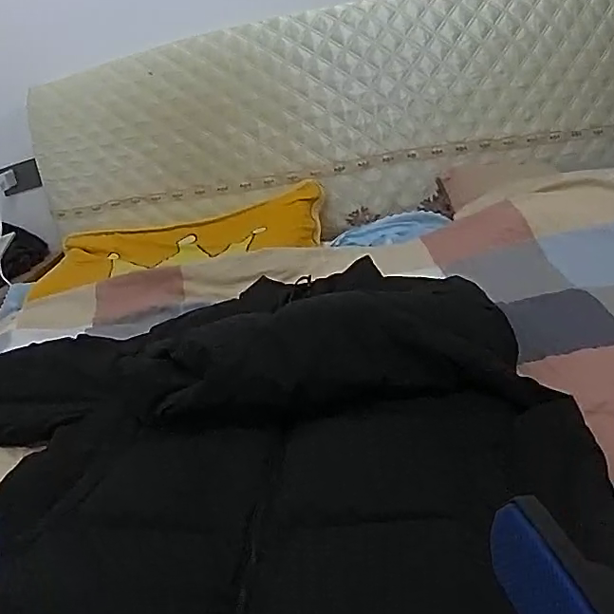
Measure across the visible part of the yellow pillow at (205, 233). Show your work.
True size ≈ 59.8 cm
Edges: (60, 261), (318, 212)
Apparent size = √((318 - 60)² + (261 - 212)²) = 263 px
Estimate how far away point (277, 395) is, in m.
0.57
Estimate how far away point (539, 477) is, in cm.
42.0
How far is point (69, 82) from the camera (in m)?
1.32
